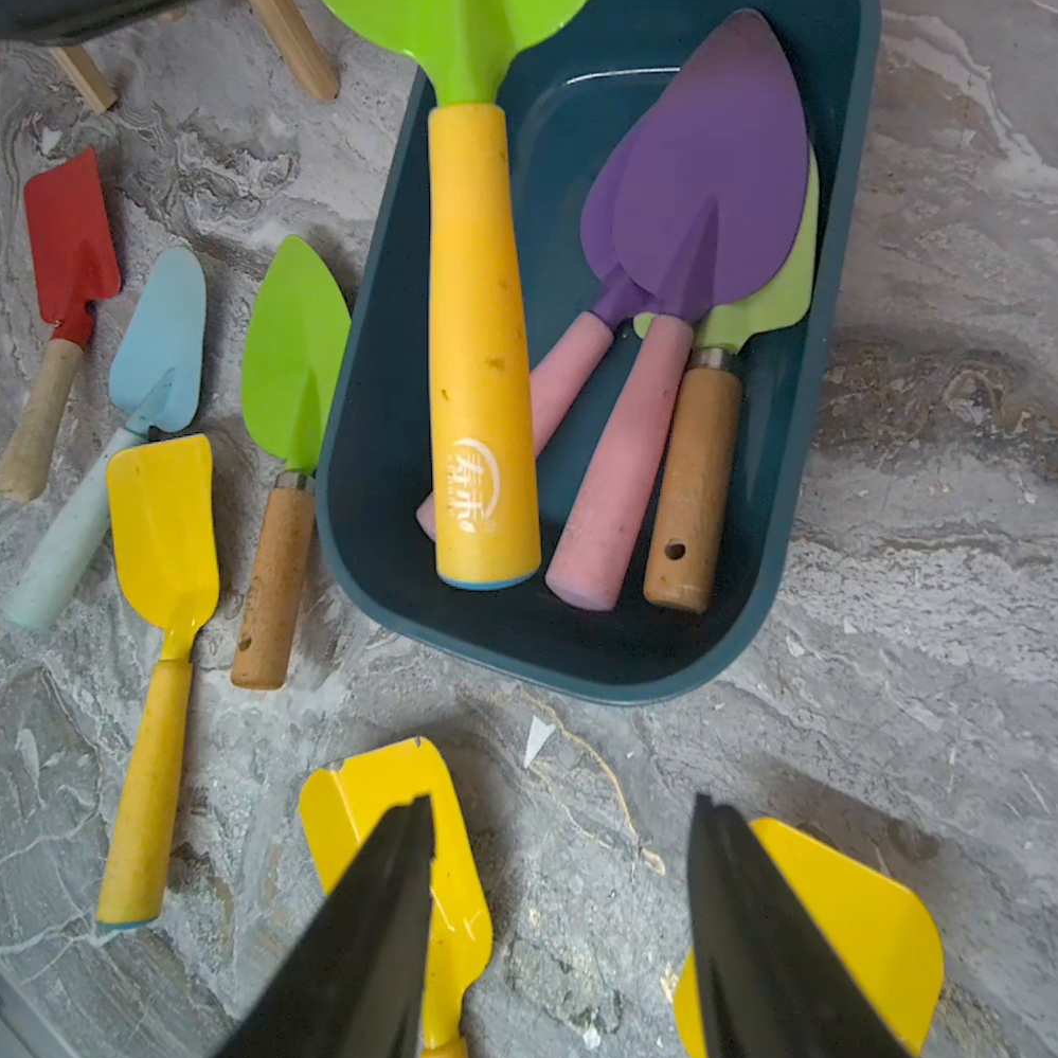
[request] Looking through the back of a transparency of this image, is the yellow handle seen at [483, 448] on the right or left of the wooden handle seen at [292, 505]?
[reply] Left
[request] If you ran a tape measure from the lens to each object, which of the wooden handle seen at [292, 505] or the yellow handle seen at [483, 448] would give the smaller reading?
[reply] The yellow handle
[request] If the camera were focused on the yellow handle seen at [483, 448], would switching to the wooden handle seen at [292, 505] mean focusing farther away?
[reply] Yes
[request] Poking the yellow handle seen at [483, 448] so it drifts away from the wooden handle seen at [292, 505]: right or left side, as the camera sees it?
[reply] Left
